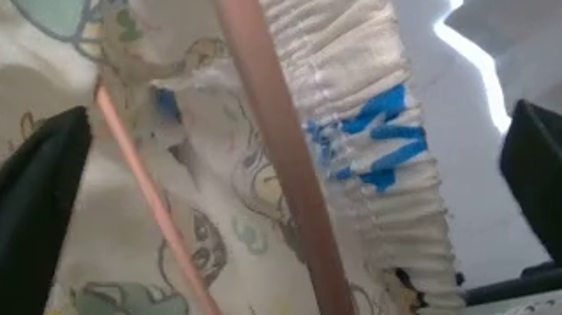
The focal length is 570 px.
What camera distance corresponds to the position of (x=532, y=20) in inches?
46.30

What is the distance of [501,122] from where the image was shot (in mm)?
1290

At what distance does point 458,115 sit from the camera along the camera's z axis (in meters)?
1.290

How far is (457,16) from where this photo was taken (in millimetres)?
1359

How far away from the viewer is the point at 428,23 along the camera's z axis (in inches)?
52.75

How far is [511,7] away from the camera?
3.975 feet
